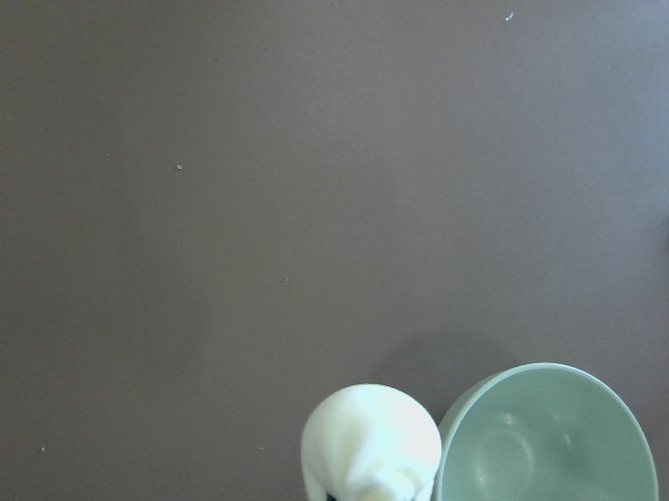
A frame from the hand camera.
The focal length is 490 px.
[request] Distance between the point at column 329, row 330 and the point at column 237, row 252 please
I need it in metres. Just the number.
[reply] 0.074
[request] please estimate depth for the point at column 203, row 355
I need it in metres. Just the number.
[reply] 0.282
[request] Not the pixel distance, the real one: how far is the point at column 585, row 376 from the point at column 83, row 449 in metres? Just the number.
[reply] 0.279
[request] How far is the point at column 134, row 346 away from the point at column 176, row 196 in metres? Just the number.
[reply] 0.091
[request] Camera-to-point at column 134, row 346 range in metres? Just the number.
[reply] 0.275
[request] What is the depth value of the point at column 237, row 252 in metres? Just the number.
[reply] 0.298
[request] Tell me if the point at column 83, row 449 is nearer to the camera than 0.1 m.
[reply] Nope
